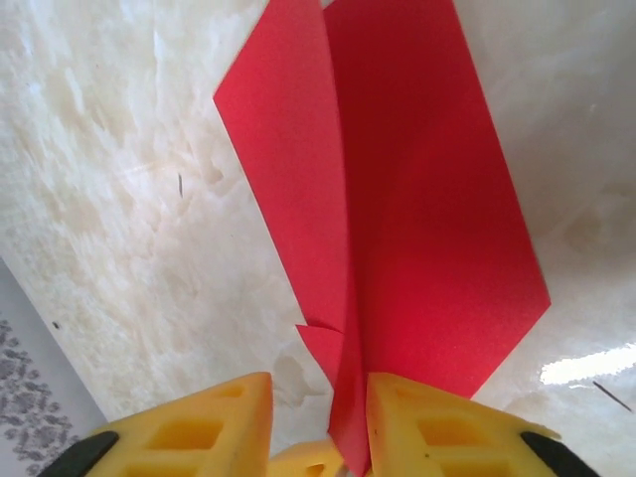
How much should the end effector move right or left, up or down, and forward or back to get to the layered red paper at [352, 103]? 0.009 meters to the right, 0.060 meters up, 0.050 meters forward
